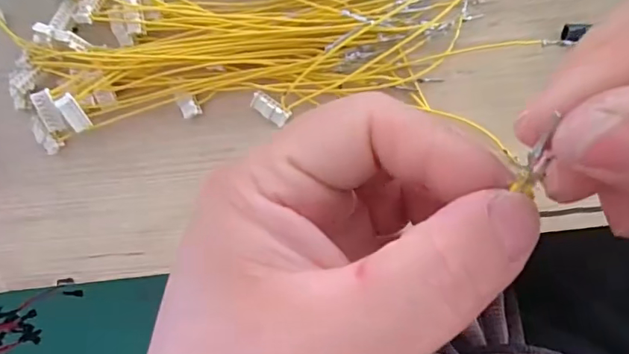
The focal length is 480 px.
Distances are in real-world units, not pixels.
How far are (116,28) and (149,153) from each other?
6.4cm

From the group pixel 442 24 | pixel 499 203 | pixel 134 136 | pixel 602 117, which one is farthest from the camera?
pixel 134 136

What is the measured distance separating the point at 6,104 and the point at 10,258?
0.080 metres

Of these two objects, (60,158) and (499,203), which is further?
(60,158)

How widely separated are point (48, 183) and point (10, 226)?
31 mm

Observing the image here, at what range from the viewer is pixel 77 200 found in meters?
0.257

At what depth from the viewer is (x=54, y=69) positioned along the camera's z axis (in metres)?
0.246

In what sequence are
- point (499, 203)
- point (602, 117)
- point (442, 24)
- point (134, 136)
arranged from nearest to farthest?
point (602, 117)
point (499, 203)
point (442, 24)
point (134, 136)

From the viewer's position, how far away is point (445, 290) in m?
0.086

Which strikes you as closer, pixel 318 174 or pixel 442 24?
pixel 318 174

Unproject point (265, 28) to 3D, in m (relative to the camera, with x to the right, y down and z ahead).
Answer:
(-0.023, -0.070, 0.231)

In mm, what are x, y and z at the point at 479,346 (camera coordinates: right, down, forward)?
(100, 103, 291)

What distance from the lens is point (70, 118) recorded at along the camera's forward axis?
0.233 metres

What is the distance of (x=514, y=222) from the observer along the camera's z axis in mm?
99

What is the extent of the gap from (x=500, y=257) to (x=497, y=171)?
0.019 meters

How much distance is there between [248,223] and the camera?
0.105m

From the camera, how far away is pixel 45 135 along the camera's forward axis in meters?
0.245

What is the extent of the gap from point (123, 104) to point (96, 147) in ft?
0.090

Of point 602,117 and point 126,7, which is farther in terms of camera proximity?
point 126,7

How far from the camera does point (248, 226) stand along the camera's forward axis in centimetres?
10.5

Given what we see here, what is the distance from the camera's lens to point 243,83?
23.7 centimetres

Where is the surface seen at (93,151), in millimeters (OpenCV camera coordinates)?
(-115, -13, 254)

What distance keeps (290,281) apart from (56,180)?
20.3 cm
